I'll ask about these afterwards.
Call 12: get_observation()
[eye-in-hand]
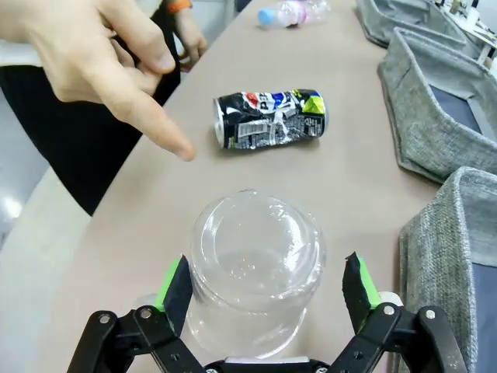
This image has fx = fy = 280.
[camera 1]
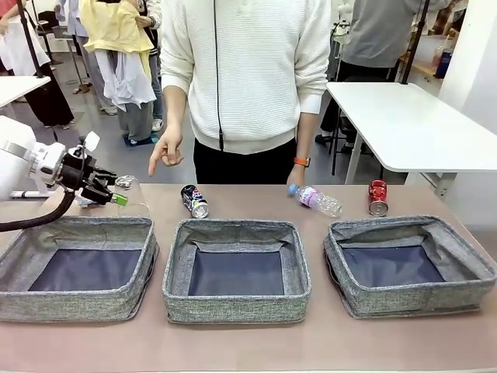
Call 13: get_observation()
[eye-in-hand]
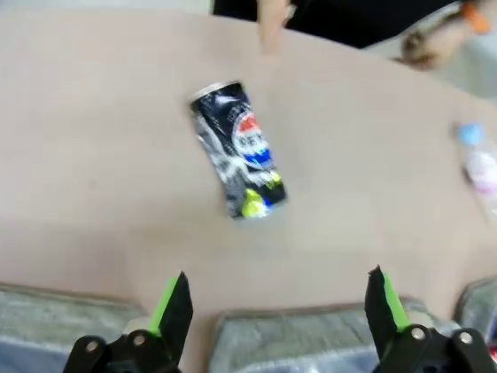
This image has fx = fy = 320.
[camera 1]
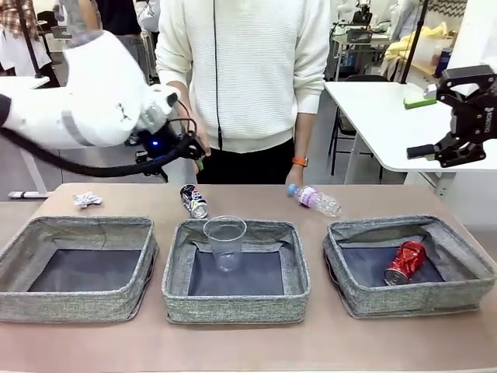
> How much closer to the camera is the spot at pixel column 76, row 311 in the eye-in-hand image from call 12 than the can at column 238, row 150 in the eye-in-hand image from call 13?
0.078 metres.
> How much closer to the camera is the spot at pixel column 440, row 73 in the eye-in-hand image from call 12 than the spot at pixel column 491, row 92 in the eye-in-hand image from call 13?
1.104 metres.
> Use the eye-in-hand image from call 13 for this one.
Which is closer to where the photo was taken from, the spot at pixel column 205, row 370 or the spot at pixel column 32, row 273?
The spot at pixel column 32, row 273.
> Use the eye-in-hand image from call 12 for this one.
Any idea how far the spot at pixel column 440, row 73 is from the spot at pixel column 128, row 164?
0.528 metres.
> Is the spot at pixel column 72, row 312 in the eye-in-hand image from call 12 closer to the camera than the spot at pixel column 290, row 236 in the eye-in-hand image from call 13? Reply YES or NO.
YES.
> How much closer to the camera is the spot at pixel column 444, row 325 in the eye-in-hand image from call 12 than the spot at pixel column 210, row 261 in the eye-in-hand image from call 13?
0.220 metres.
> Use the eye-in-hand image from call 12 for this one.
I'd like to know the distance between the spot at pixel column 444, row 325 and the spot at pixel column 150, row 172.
0.261 metres.
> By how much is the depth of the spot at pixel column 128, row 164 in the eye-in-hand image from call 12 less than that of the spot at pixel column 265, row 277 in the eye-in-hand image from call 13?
0.042 metres.
